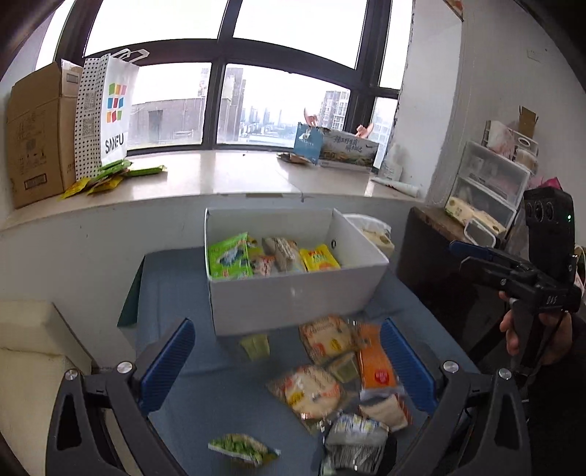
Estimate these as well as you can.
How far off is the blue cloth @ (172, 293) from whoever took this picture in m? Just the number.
0.373
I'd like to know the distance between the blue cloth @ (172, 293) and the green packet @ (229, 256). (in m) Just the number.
0.135
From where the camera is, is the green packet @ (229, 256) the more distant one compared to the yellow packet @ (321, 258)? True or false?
False
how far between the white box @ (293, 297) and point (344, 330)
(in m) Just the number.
0.108
